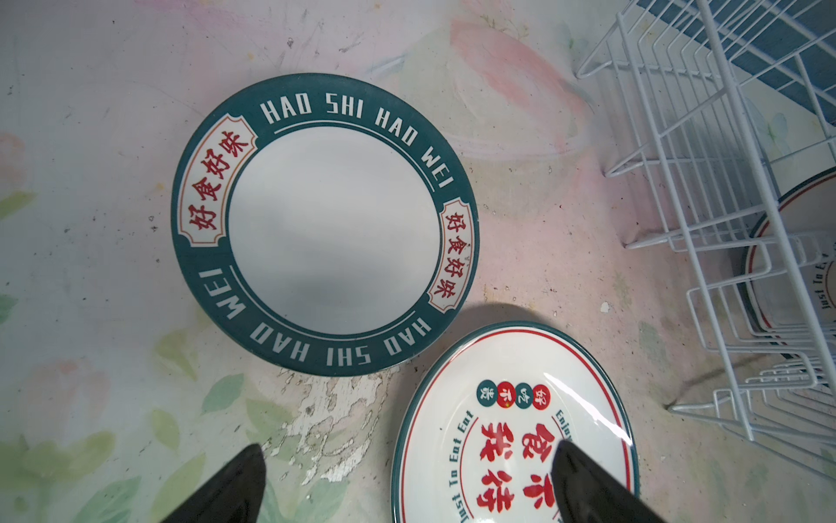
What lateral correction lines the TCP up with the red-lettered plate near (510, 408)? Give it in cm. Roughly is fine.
I'd say 8 cm right.
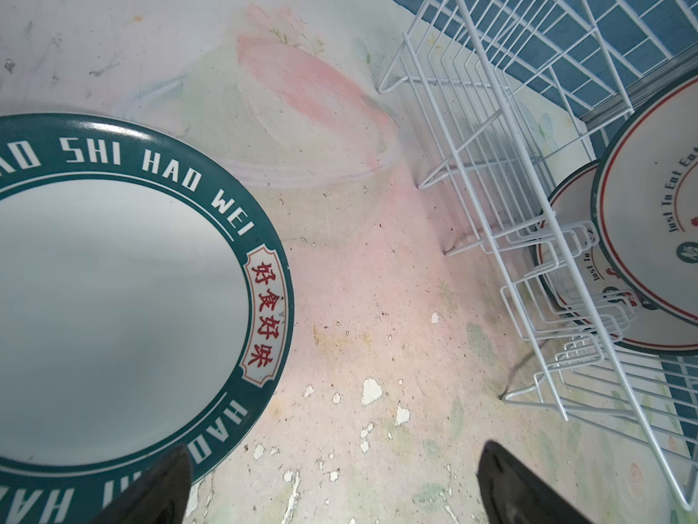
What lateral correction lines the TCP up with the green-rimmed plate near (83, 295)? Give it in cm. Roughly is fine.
I'd say 13 cm left.
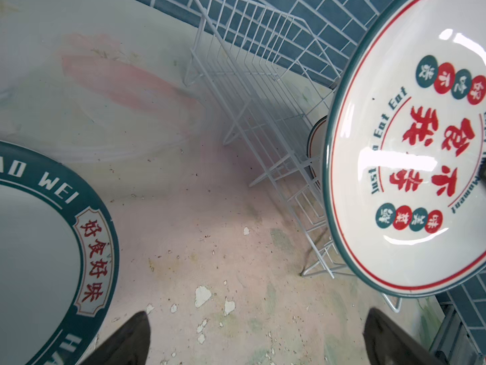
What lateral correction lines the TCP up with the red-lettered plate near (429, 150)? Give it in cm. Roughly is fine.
I'd say 12 cm right.
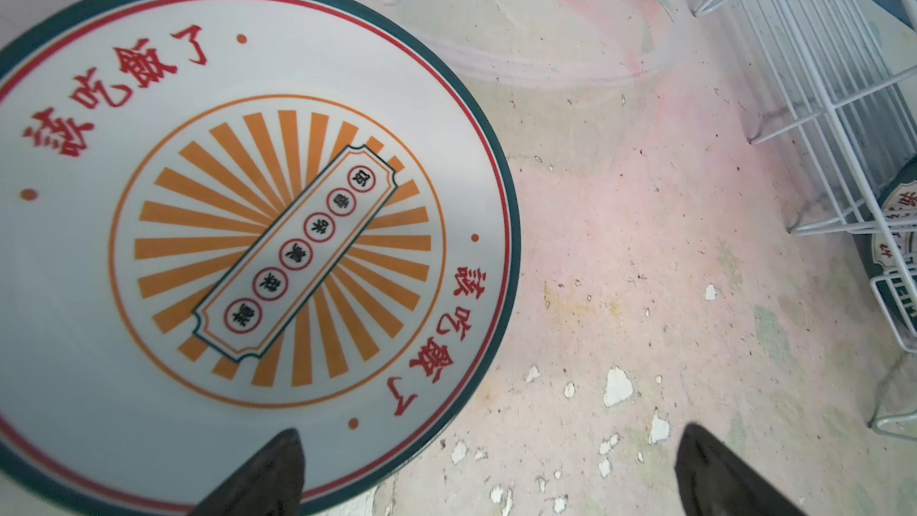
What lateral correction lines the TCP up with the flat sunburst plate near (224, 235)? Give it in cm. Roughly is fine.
I'd say 9 cm left.
